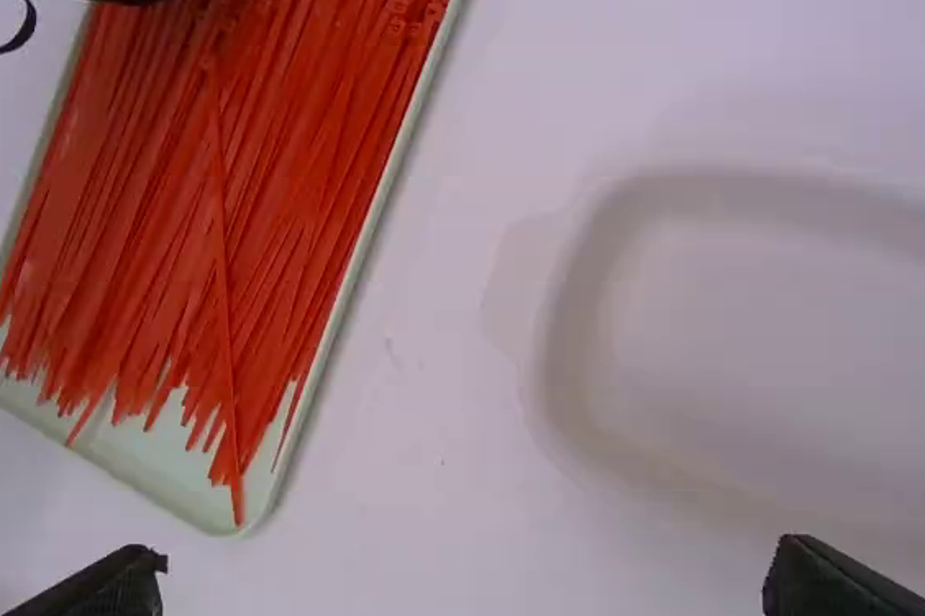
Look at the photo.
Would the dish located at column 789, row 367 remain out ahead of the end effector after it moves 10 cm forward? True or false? true
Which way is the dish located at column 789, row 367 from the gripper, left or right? right
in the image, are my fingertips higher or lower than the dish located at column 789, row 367 lower
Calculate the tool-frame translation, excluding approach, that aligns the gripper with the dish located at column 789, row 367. right by 13.4 cm, down by 5.2 cm
